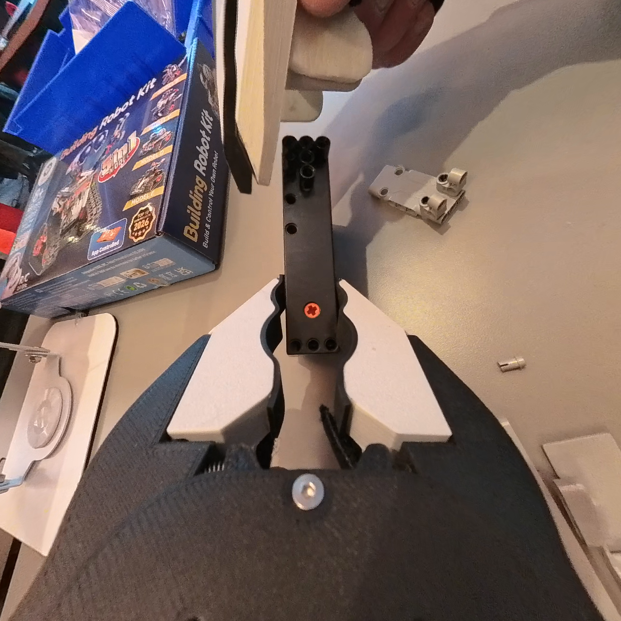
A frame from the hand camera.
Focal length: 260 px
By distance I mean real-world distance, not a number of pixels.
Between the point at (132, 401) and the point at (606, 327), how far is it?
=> roughly 0.334 m
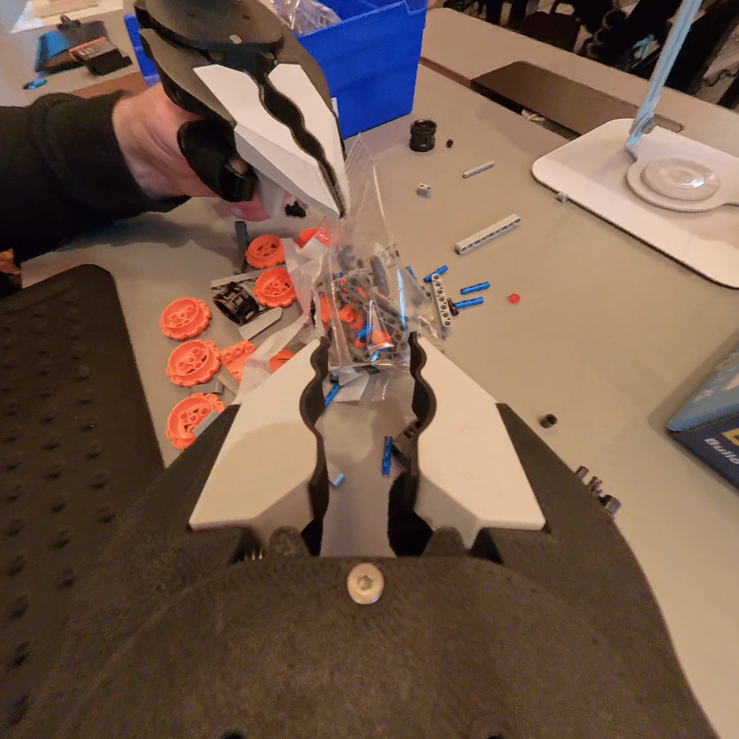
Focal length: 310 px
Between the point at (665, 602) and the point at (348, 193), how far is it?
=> roughly 0.265 m
